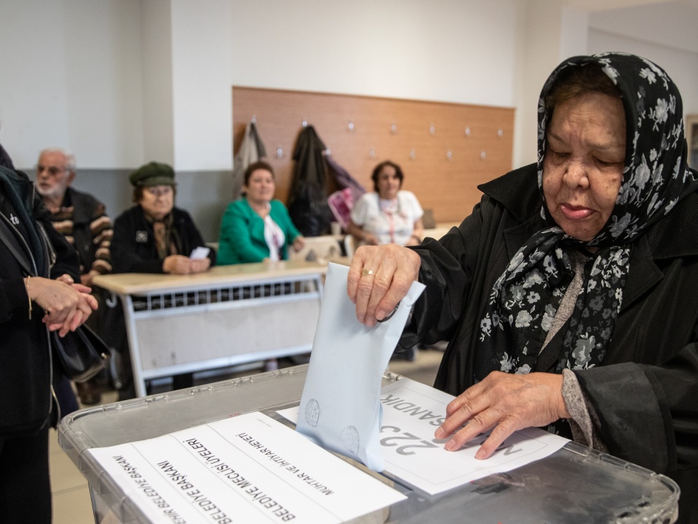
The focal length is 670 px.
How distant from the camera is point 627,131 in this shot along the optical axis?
0.94 m

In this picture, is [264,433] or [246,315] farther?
[246,315]

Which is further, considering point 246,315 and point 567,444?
point 246,315

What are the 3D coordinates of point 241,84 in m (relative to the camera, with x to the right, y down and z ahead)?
(-0.87, -1.43, 5.46)

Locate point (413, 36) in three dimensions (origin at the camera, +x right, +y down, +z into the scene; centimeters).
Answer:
(63, -221, 662)

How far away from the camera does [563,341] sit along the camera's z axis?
1.05 meters

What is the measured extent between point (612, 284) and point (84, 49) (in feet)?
15.9

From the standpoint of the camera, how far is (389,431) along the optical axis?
35.4 inches

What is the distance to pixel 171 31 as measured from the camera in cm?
480

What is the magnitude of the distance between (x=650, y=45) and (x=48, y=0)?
7447mm

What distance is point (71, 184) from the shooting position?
4.89 metres

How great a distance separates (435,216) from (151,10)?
11.3 feet

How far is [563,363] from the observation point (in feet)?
3.42

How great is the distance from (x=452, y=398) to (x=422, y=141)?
6.01 meters

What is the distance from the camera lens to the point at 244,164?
17.3 ft

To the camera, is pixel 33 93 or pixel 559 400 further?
pixel 33 93

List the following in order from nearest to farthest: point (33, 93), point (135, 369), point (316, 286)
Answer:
point (135, 369) < point (316, 286) < point (33, 93)

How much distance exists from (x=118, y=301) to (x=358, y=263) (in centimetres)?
285

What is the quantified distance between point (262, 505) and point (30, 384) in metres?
1.16

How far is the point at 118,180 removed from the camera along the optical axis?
518 cm

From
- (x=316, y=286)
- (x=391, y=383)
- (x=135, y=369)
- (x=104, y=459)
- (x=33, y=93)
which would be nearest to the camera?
(x=104, y=459)

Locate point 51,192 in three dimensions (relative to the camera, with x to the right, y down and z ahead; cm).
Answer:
(-182, -43, 413)

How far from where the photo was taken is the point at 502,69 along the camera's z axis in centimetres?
744
